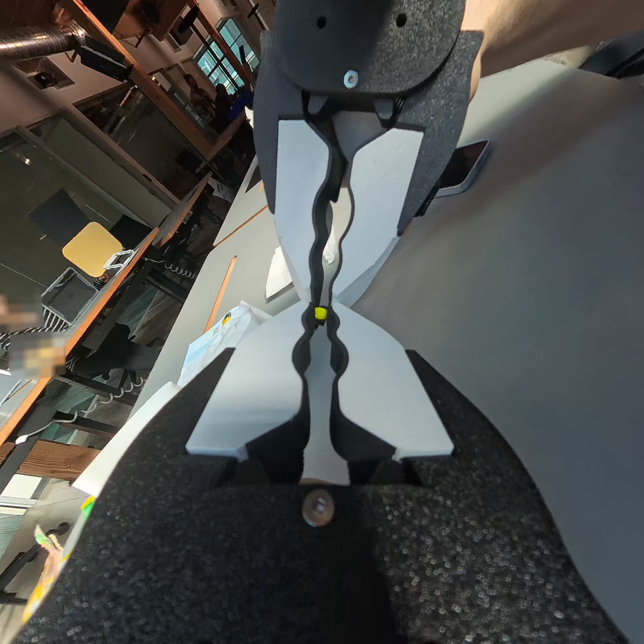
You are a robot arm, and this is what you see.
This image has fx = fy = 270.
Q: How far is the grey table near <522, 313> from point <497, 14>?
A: About 16.8 cm
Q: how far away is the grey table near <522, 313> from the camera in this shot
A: About 18.4 cm
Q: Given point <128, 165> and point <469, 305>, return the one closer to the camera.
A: Point <469, 305>
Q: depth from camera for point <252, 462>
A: About 6.0 cm
